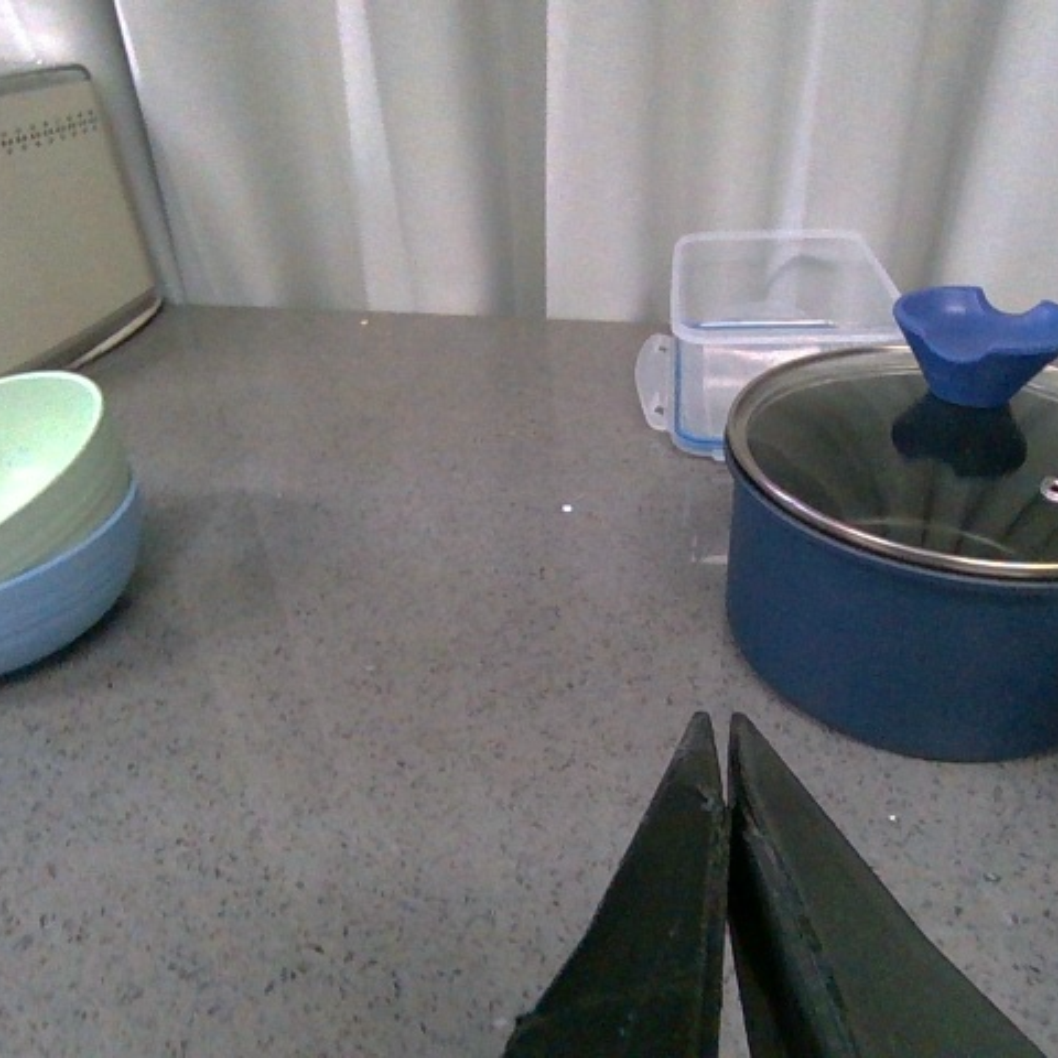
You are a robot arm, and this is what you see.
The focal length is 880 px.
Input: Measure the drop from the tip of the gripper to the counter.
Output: 0.161 m.
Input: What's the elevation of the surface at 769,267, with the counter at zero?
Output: 0.049 m.
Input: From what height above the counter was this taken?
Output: 0.234 m.
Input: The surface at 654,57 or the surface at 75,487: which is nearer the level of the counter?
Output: The surface at 75,487.
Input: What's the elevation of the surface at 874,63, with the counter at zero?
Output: 0.186 m.
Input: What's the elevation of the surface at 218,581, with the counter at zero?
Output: 0.000 m.
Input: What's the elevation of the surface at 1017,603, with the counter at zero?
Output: 0.079 m.
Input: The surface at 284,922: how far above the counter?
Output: 0.000 m.
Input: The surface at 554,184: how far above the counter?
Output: 0.104 m.
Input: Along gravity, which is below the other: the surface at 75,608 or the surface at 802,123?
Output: The surface at 75,608.
